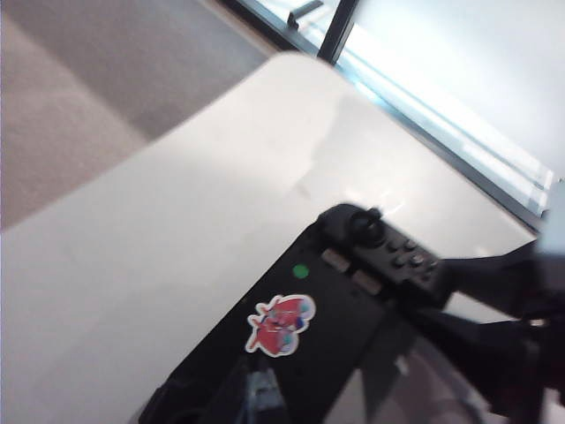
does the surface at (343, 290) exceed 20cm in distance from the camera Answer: yes
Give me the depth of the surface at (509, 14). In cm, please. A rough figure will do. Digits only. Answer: 103
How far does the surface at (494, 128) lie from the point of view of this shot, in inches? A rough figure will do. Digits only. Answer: 50
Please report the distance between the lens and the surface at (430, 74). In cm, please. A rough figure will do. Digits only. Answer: 127
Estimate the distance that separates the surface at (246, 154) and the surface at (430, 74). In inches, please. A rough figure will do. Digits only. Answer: 43
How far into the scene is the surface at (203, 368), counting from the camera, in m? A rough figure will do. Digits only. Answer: 0.23
